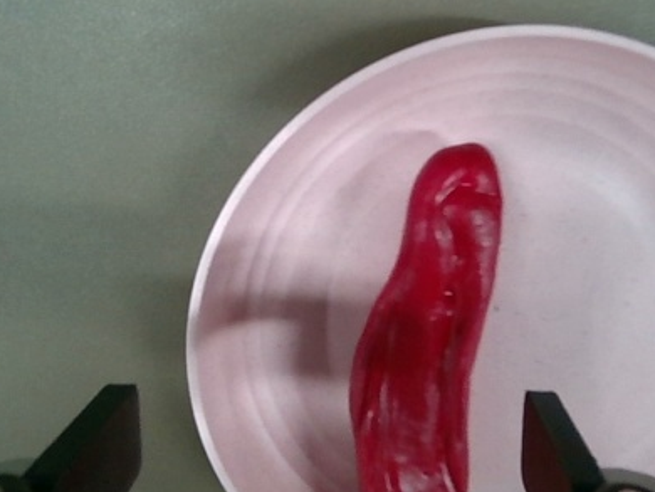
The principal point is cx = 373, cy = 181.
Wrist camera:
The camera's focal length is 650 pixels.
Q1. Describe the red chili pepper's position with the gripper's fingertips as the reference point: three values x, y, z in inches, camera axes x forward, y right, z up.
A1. (0.8, 0.9, 0.7)

